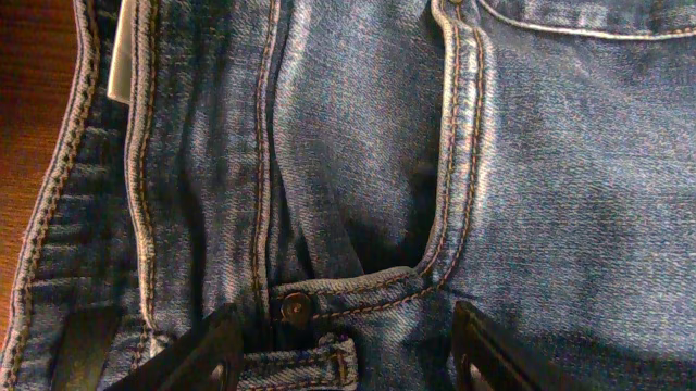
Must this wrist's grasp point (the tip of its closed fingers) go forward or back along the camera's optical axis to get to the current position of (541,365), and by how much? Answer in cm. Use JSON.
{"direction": "back", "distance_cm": 3.4}

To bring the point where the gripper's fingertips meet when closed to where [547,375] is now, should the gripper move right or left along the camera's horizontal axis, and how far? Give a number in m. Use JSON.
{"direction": "right", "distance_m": 0.034}

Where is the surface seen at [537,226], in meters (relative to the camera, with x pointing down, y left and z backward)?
(0.010, -0.061, -0.114)

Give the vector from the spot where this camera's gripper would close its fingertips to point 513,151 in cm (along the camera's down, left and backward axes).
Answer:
(-4.8, -5.6, -2.2)

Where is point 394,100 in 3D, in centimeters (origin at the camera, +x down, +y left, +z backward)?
(-3.5, -1.6, -12.9)

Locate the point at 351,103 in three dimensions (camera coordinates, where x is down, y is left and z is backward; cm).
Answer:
(-3.4, -0.1, -12.9)

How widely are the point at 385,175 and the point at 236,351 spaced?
73 millimetres

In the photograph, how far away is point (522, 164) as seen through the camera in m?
0.116

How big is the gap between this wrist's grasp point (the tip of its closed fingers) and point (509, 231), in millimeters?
60

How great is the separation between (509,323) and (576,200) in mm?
46

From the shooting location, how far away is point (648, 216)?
0.361 feet

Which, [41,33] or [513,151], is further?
[41,33]

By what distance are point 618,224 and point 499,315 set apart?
4.8cm

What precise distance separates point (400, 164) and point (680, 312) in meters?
0.098

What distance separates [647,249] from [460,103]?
7.4cm

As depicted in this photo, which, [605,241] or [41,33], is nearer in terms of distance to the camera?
[605,241]

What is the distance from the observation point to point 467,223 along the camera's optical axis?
0.113 meters

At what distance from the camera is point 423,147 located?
127 millimetres

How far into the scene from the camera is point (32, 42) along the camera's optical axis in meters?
0.161

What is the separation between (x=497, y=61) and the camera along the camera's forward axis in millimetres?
124

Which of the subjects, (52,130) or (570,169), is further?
(52,130)

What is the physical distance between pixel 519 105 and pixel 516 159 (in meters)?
0.020

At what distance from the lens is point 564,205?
0.113m

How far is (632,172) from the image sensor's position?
0.115m

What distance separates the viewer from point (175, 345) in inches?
2.72
